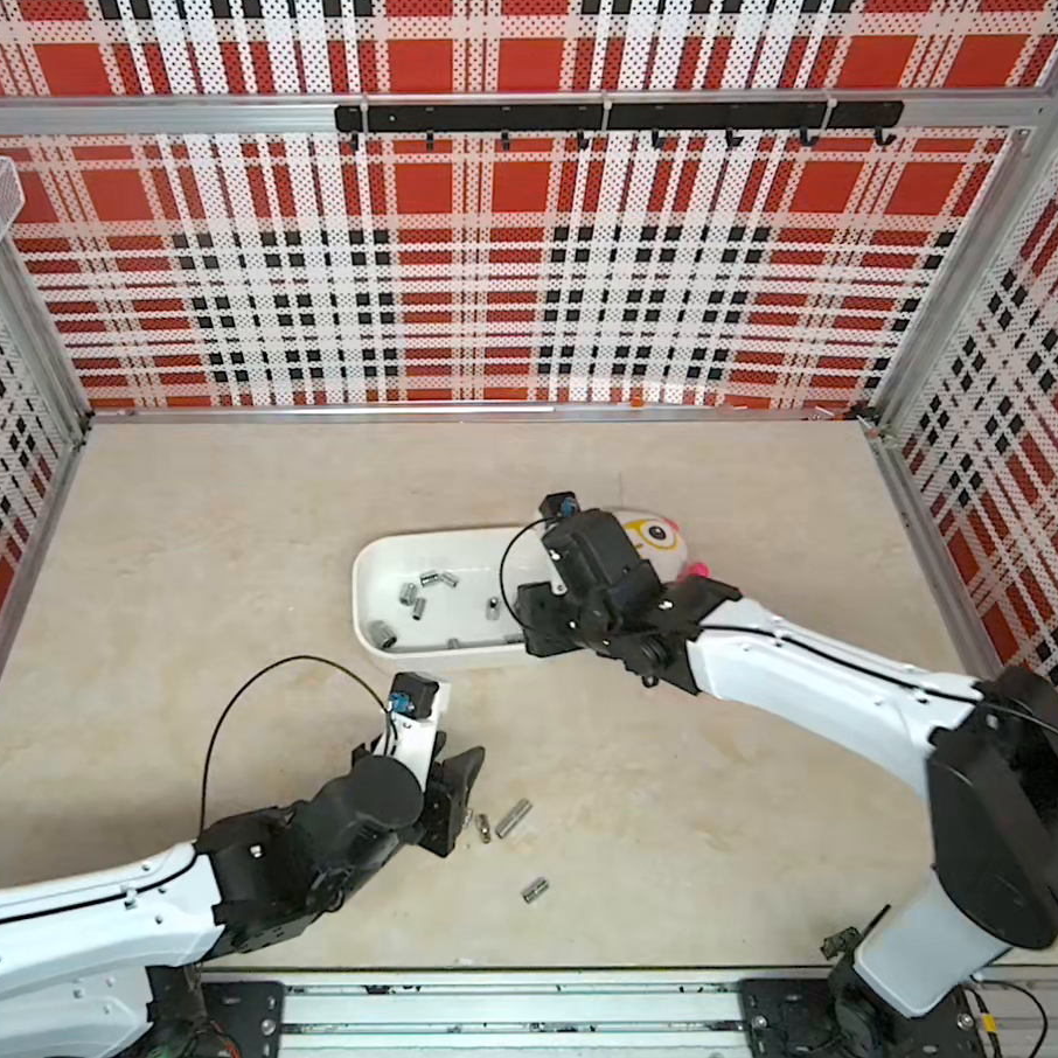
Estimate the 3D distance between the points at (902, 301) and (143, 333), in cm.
102.9
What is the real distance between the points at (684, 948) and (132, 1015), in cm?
49.2
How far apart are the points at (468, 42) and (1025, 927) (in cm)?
86.0
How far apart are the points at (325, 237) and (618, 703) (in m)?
0.663
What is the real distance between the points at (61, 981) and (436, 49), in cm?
86.5
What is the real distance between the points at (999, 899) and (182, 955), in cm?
48.1
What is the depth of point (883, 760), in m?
0.509
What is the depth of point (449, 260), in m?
1.105
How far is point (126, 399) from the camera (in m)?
1.272
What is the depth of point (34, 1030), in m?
0.548
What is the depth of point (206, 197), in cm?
101.6
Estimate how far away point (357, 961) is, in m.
0.788
